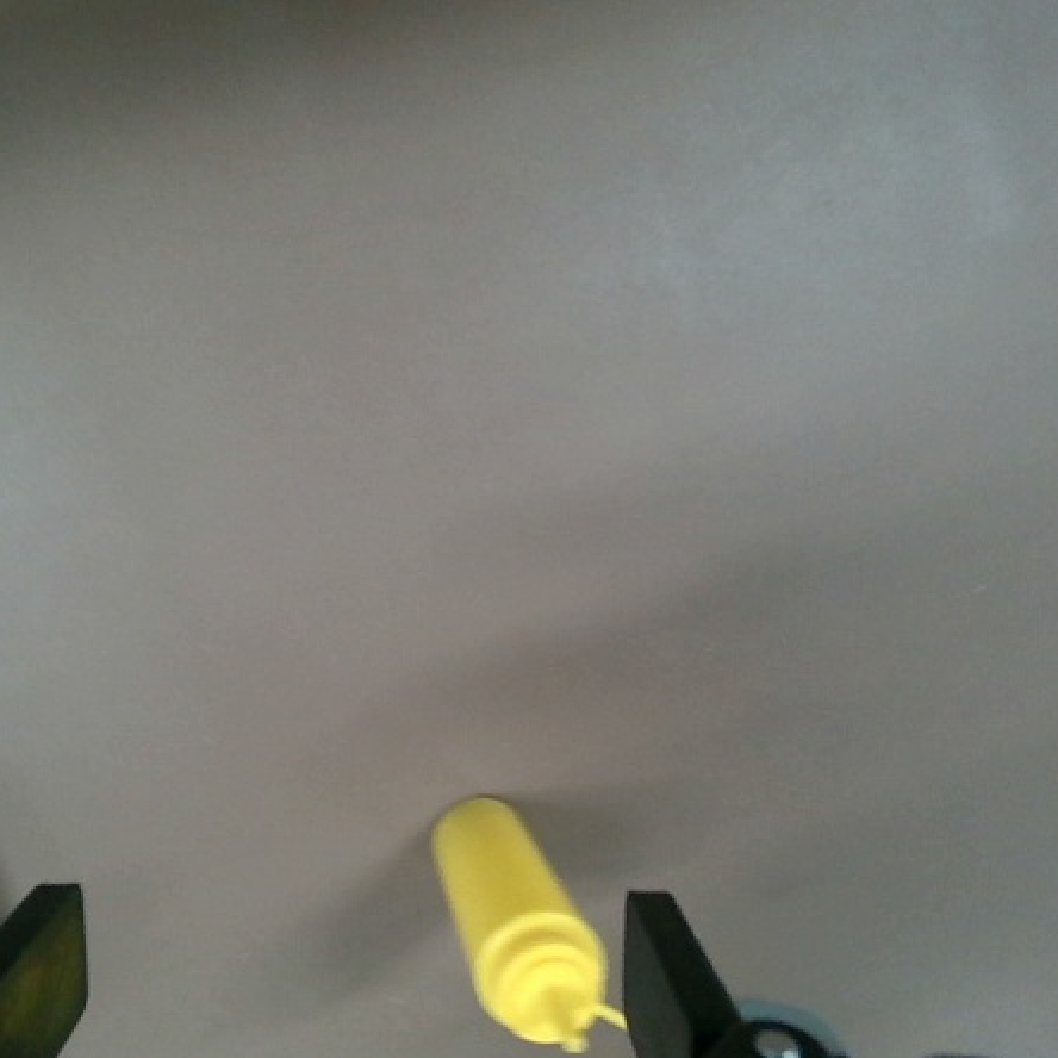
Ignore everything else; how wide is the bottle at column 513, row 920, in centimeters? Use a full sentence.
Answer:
Measured across, the bottle at column 513, row 920 comes to 4.9 cm.
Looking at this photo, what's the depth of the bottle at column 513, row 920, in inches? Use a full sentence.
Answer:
The estimated depth of the bottle at column 513, row 920 from the camera is 13.5 in.
